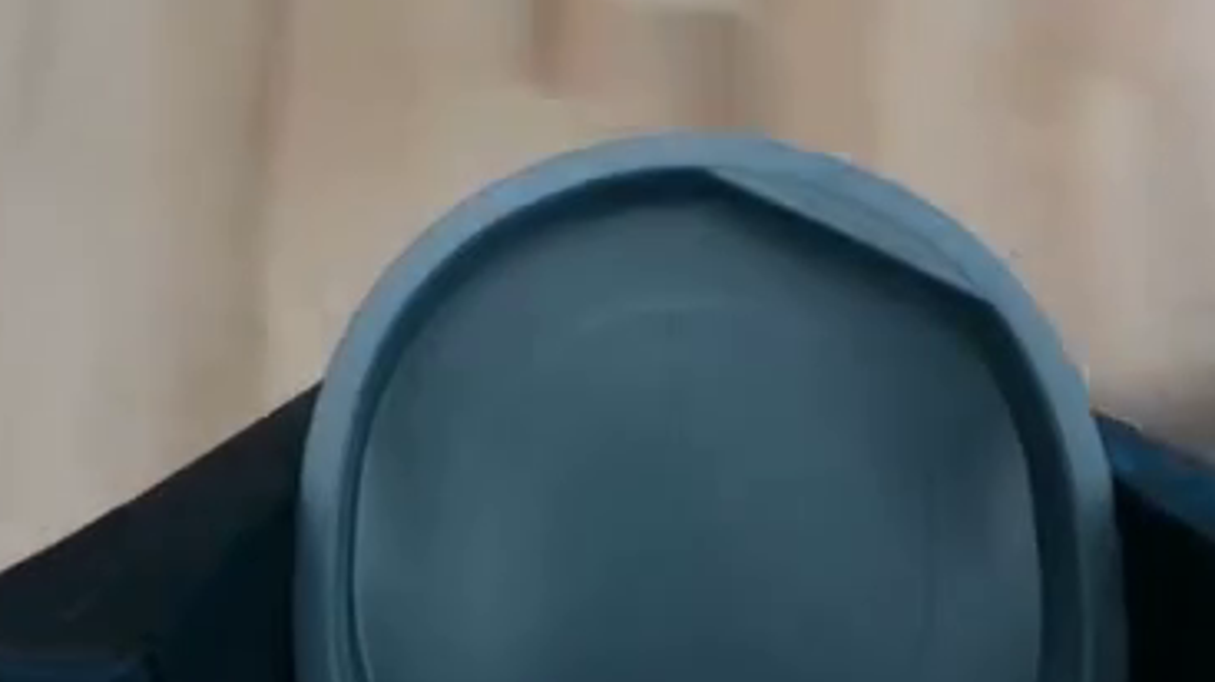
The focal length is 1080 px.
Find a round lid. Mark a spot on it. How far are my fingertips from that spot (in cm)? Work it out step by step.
Where the fingertips would meet: at (682, 410), depth ≈ 10.9 cm
Round lid: at (706, 528), depth ≈ 8.6 cm
Ahead = object depth - fingertip depth = 8.6 - 10.9 = -2.3 cm
Right of the fingertips ≈ 0.0 cm
Down from the fingertips ≈ 0.6 cm
Distance = √(ahead² + right² + down²) = √((-2.3)² + 0.0² + 0.6²) = 2.4 cm
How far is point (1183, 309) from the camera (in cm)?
29.7
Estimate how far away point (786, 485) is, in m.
0.087
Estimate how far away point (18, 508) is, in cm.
27.7
